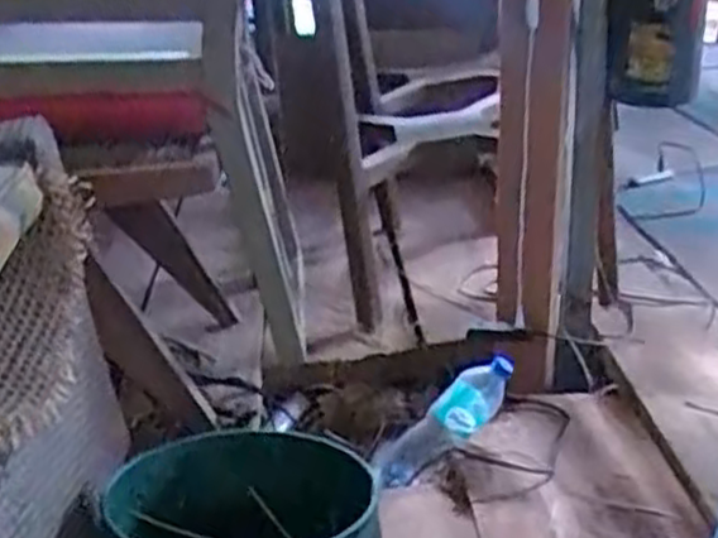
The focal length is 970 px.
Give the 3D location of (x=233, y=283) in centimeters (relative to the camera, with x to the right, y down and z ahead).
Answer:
(-26.2, 3.0, 205.7)

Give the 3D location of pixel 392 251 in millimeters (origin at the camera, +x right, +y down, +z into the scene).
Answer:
(83, -42, 2399)

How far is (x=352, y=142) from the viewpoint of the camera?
1.86 metres

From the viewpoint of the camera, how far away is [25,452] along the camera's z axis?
0.94 m

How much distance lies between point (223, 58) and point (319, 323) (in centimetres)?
70.9

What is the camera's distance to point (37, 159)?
111.8 cm

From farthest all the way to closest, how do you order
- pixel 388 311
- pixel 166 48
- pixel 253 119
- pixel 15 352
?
pixel 388 311, pixel 253 119, pixel 166 48, pixel 15 352

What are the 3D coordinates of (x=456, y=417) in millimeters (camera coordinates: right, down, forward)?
(147, 223, 1450)

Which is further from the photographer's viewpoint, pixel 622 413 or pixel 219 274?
pixel 219 274

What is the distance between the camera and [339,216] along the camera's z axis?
2.02 metres

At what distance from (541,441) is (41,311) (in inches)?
30.20

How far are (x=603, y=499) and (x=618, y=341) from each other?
42.5 cm

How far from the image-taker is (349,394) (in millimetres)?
1817

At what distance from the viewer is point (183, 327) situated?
6.734 ft

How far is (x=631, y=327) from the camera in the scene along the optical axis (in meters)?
1.85

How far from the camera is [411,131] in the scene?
6.627ft

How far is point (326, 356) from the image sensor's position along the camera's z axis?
1.90 meters

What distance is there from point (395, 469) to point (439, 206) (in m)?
1.08

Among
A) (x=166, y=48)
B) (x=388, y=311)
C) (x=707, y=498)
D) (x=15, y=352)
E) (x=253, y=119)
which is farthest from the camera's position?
(x=388, y=311)

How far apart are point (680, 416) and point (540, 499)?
337 millimetres

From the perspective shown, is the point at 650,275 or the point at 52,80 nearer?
the point at 52,80

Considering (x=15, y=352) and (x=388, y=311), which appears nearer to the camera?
(x=15, y=352)

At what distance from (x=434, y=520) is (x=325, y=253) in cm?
81.0
